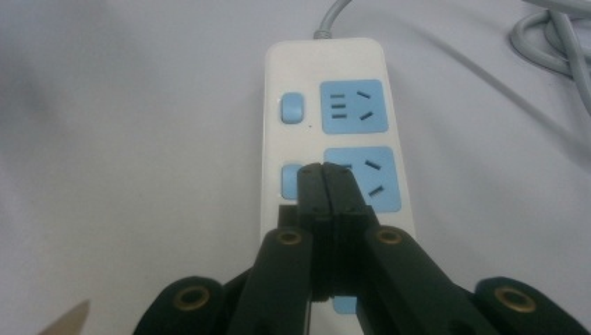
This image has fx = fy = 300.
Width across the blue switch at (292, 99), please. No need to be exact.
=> 12mm
